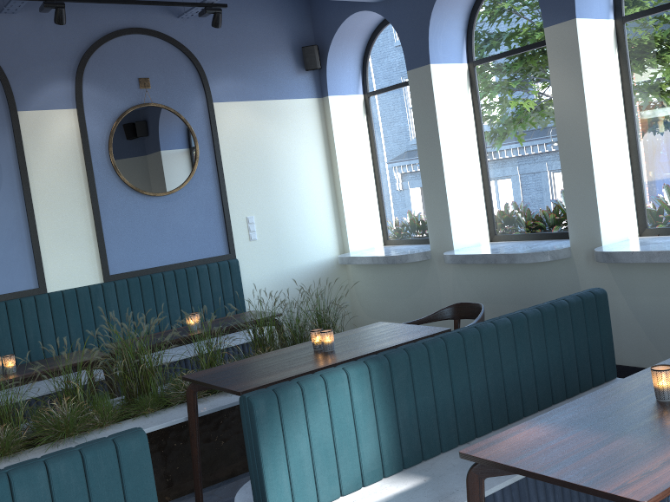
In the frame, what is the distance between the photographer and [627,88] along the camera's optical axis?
5768 millimetres

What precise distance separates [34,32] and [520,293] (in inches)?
182

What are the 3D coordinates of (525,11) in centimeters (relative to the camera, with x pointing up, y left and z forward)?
(205, -163, 646)

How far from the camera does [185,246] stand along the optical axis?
7.31 metres

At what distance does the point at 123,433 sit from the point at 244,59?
5.64 m

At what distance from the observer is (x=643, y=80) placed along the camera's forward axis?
18.6 ft

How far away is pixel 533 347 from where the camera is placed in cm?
376

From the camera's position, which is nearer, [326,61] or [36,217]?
[36,217]

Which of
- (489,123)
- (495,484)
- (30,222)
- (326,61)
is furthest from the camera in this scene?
(326,61)

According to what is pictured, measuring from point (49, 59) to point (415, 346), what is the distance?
4.75 meters

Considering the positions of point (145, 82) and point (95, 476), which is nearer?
point (95, 476)

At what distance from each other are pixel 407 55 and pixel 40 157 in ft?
10.9

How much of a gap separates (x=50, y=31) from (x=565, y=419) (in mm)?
5661

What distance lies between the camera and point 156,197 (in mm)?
7153

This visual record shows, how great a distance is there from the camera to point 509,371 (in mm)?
3656

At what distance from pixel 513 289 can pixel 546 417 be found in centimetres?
375

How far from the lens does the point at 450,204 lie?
692 cm

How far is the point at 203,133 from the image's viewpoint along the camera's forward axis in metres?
7.43

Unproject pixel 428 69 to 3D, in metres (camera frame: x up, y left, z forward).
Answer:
(1.63, -0.84, 6.83)

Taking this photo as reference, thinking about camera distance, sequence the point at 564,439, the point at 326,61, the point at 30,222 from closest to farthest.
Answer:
1. the point at 564,439
2. the point at 30,222
3. the point at 326,61

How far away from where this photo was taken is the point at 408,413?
3293 mm

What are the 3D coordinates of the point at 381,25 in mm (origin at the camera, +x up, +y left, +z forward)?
(2357, -486, 7981)

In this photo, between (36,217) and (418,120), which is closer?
(36,217)
